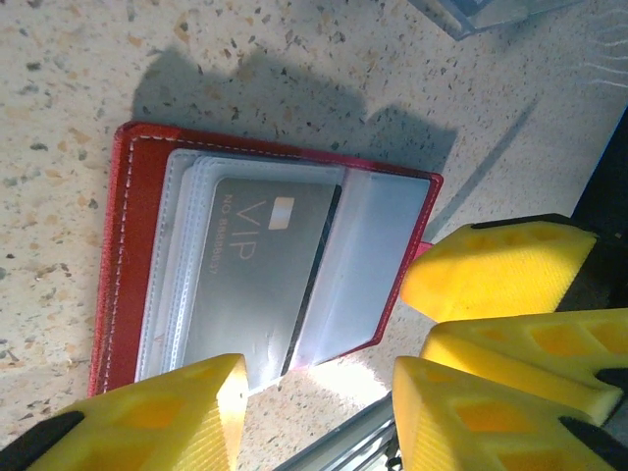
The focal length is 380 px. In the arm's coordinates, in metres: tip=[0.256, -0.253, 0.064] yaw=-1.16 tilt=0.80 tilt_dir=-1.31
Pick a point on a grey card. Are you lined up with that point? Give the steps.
Grey card: at (265, 265)
Spot straight below the gripper: (223, 293)
Offset right in the image ≈ 0.017 m
Offset up in the image ≈ 0.002 m
Image right, in the arm's axes = (cos(yaw), sin(yaw)) = (cos(-1.16), sin(-1.16)) = (0.399, -0.917)
Image up, in the arm's axes = (-sin(yaw), cos(yaw)) = (0.917, 0.399)
Move = offset right × image right + offset up × image up = 0.017 × (0.399, -0.917) + 0.002 × (0.917, 0.399) = (0.009, -0.015) m
Target = tip + move = (0.256, -0.253) + (0.009, -0.015) = (0.265, -0.268) m
Distance to move = √(0.009² + (-0.015)²) = 0.017 m
Lined up (within 0.02 m)? 0.017 < 0.02, so yes
